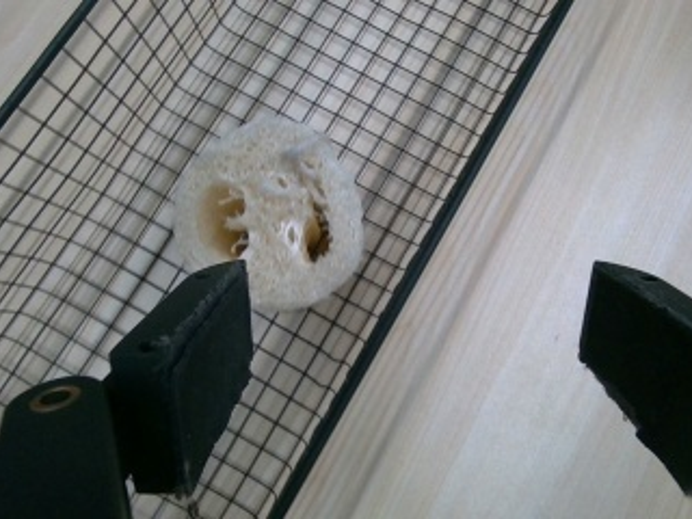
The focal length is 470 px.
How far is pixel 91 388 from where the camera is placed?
0.214 feet

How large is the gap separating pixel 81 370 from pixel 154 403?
187mm

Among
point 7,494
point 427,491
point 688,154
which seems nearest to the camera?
point 7,494

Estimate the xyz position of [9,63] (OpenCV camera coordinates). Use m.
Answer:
(-0.169, -0.099, 0.246)

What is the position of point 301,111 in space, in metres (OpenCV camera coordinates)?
(-0.022, -0.075, 0.239)

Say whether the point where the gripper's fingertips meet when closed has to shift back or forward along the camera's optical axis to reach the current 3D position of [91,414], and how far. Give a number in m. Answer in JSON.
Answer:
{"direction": "back", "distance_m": 0.052}

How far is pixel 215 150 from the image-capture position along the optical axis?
14.9 cm

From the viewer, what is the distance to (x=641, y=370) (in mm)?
77

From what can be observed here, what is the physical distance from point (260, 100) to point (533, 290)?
0.544ft

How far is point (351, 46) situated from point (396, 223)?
0.314 feet

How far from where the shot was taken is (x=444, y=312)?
22.3 centimetres

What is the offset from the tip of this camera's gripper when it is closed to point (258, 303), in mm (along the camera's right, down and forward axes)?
(-45, 7, 42)

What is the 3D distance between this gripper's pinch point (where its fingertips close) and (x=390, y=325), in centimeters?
3.3

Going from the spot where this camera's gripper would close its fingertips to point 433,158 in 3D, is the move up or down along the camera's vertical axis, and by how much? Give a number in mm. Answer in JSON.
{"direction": "up", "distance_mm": 58}

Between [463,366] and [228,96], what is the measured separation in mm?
177

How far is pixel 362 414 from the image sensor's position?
21.7 cm

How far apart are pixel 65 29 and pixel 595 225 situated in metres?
0.238

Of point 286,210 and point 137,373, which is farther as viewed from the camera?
point 286,210

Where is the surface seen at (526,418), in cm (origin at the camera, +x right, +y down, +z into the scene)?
(8.5, 7.5, 21.5)

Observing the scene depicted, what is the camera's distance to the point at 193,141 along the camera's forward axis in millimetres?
238

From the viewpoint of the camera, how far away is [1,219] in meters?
0.230

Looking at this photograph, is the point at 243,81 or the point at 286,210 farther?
the point at 243,81

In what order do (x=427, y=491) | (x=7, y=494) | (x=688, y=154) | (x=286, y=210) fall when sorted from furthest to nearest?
(x=688, y=154) → (x=427, y=491) → (x=286, y=210) → (x=7, y=494)

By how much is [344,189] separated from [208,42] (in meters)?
0.152

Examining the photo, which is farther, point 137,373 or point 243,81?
point 243,81

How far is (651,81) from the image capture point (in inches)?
9.35

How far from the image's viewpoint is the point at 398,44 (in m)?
0.243
